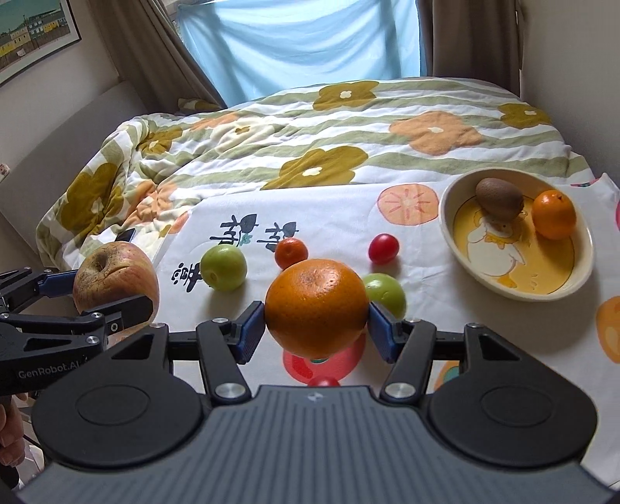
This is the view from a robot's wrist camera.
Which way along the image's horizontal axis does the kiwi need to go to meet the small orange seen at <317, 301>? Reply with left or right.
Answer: left
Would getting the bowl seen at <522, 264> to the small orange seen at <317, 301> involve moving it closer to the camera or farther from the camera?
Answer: closer
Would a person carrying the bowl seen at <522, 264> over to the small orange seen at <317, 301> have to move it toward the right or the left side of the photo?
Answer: left
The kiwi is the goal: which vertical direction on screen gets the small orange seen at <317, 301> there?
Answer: up
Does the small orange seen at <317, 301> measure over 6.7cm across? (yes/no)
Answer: no
